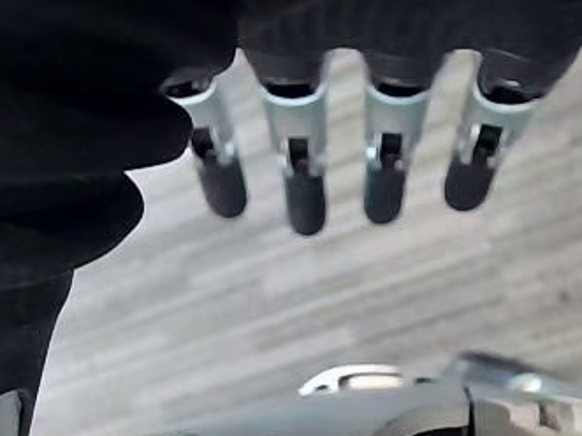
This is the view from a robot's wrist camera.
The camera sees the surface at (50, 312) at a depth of 12.2 centimetres.
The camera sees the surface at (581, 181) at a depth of 54.3 centimetres.
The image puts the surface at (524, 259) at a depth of 54.3 centimetres.
